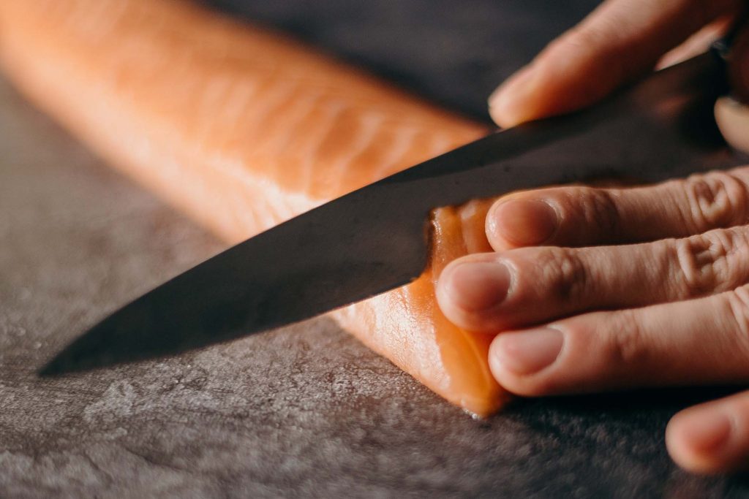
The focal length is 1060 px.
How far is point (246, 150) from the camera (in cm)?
30.3
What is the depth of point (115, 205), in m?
0.325
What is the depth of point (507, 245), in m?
0.247
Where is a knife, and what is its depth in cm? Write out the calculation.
Pixel: (401, 222)
Opposite edges: (44, 369), (721, 91)
Size in pixels = √((721 − 44)² + (369 − 91)²) = 732 px
Actual size ≈ 17.0 cm
Distance from the camera = focal length × actual size ÷ size in pixels = 1060 × 17.0 ÷ 732 = 24.6 cm
